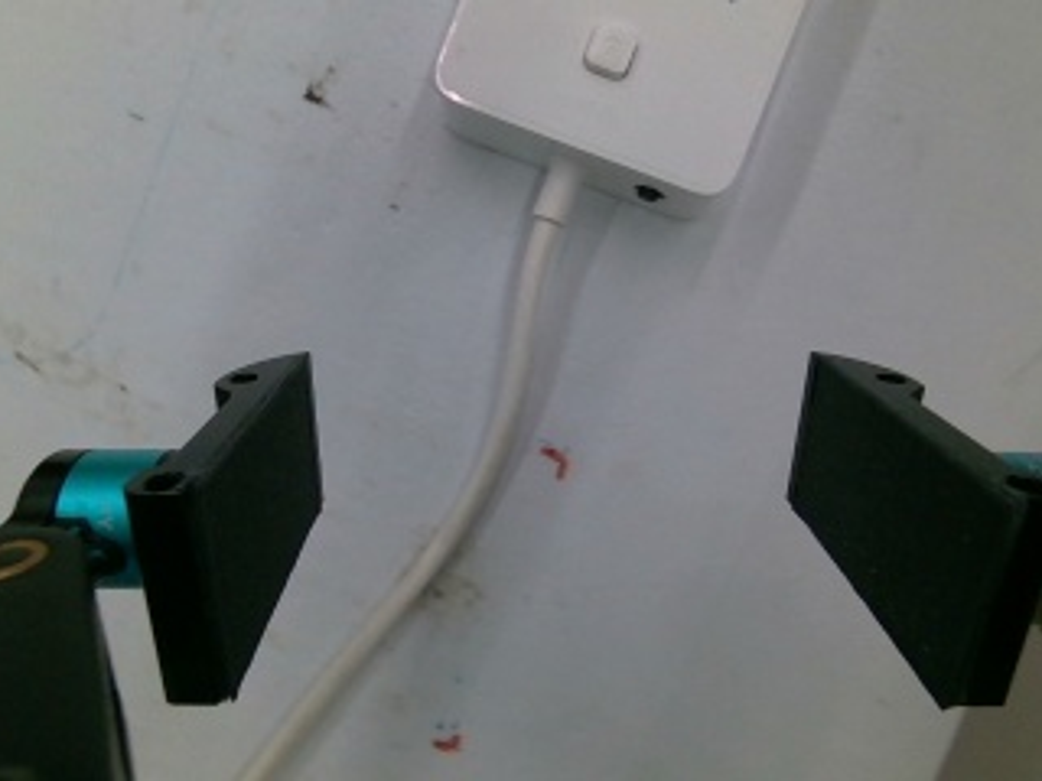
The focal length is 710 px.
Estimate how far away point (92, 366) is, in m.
0.23
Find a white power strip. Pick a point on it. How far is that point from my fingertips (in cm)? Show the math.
Where the fingertips would meet: pixel (555, 437), depth ≈ 11.4 cm
White power strip: pixel (623, 86), depth ≈ 18.6 cm
Forward = object depth - fingertip depth = 18.6 - 11.4 = 7.2 cm
Right of the fingertips ≈ 2.4 cm
Down from the fingertips ≈ -8.8 cm
Distance = √(forward² + right² + down²) = √(7.2² + 2.4² + (-8.8)²) = 11.6 cm
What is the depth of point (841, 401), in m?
0.10
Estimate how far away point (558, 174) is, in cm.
19.9
